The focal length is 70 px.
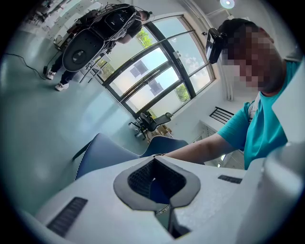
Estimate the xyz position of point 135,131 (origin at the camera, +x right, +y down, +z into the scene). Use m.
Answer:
(-0.514, 0.319, 2.092)

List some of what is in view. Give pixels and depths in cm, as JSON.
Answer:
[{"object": "chair", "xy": [119, 152], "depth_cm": 42.7}]

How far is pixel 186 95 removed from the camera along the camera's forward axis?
299.2cm

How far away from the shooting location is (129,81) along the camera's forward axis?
7.341 feet

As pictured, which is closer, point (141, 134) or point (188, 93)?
point (141, 134)

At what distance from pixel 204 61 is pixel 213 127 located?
3195mm

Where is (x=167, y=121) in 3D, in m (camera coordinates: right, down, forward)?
(0.396, 0.021, 1.998)

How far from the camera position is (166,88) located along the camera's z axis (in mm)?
2631

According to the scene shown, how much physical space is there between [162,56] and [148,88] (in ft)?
4.466

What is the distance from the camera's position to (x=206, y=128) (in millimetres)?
3782

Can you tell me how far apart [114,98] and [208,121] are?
416.0 centimetres

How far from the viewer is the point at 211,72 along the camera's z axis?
2.773 meters

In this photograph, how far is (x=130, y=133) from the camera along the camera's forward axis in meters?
1.748

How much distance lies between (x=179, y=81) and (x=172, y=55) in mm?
1032

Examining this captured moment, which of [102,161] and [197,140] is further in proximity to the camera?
[197,140]

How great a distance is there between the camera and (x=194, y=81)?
9.144 ft

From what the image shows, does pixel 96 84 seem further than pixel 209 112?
No

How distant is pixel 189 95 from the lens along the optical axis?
301.8 centimetres
